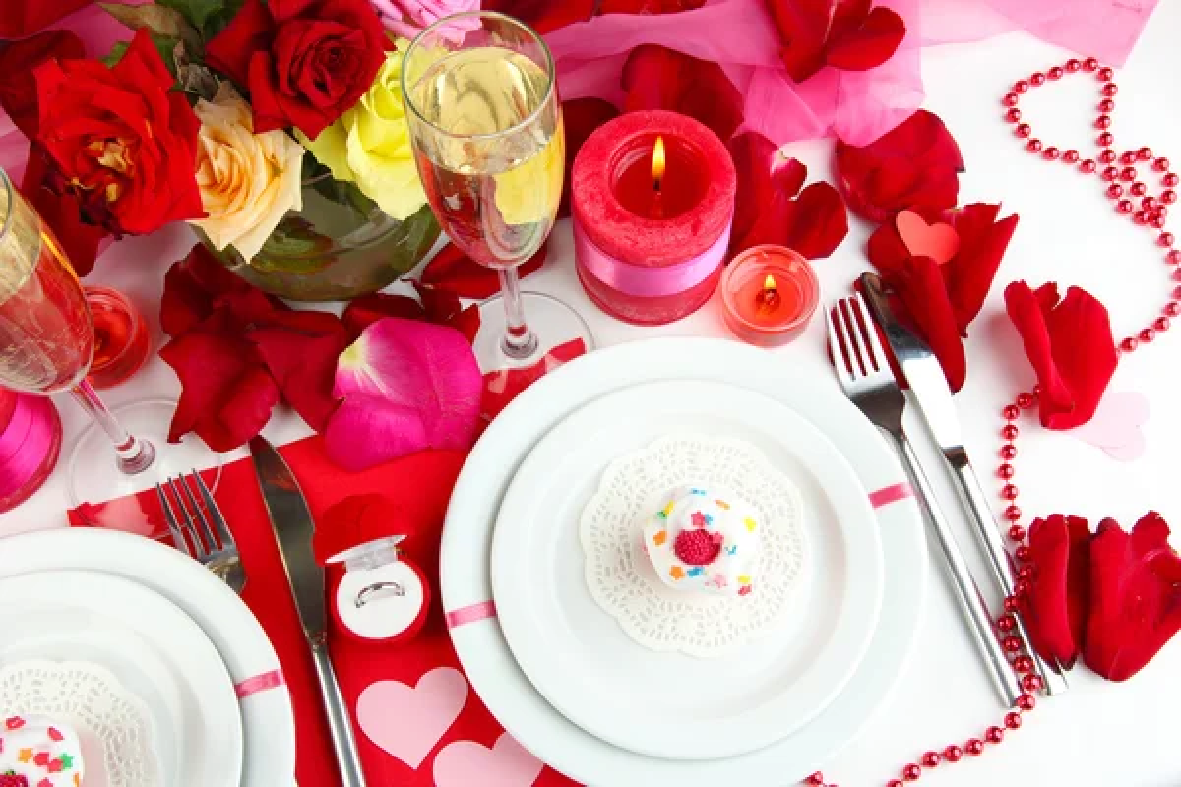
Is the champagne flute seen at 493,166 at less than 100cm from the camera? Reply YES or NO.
YES

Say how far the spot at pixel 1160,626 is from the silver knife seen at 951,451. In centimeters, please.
Approximately 12.6cm

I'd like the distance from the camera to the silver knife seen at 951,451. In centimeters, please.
Approximately 81.5cm

